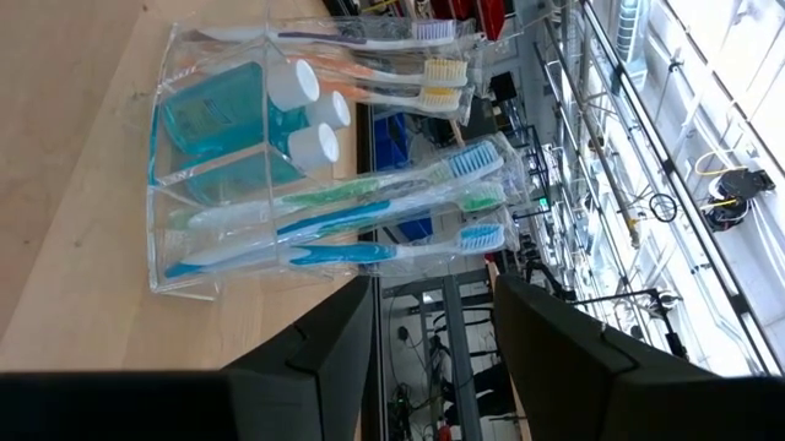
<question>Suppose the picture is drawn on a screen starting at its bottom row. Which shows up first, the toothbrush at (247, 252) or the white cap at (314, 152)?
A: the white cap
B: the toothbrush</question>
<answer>B</answer>
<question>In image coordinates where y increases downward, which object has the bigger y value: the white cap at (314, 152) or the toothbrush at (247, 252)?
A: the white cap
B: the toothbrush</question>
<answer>B</answer>
